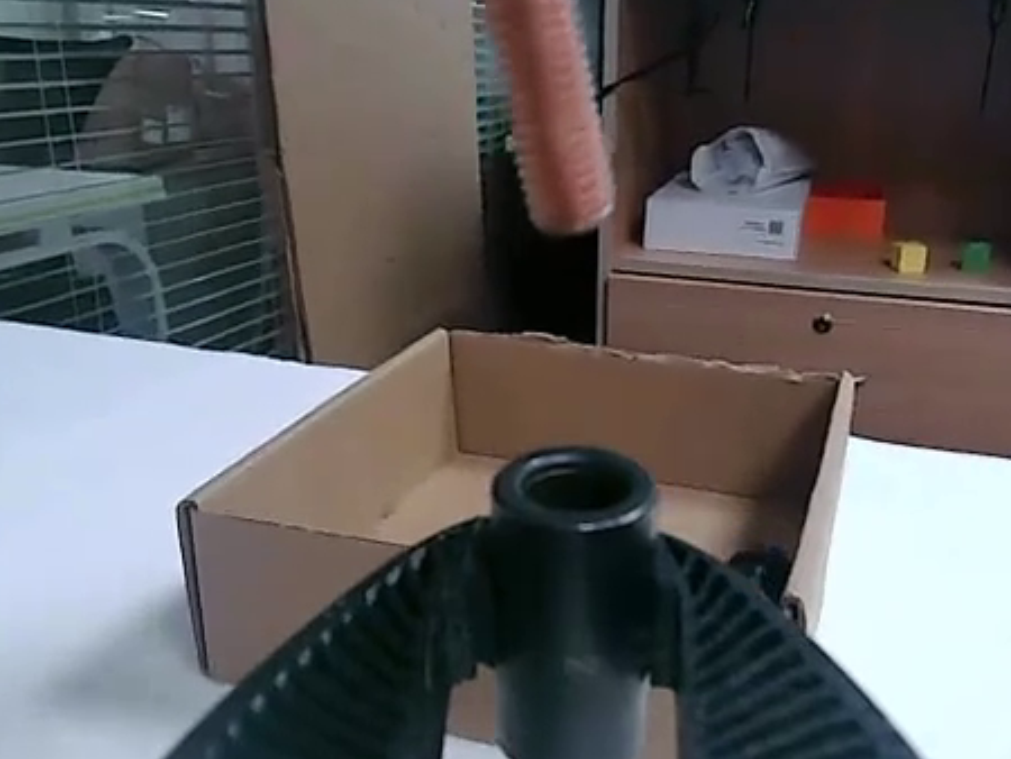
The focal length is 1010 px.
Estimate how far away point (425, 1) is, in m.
1.439
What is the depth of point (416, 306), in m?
1.486
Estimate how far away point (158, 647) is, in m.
0.280
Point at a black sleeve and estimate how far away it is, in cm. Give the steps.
Location: (574, 661)
Edge pixels: (504, 614), (657, 614)
Size in pixels = 657 − 504 = 153 px
Physical size ≈ 1.8 cm
Depth = focal length × physical size ÷ size in pixels = 1010 × 1.8 ÷ 153 = 11.9 cm
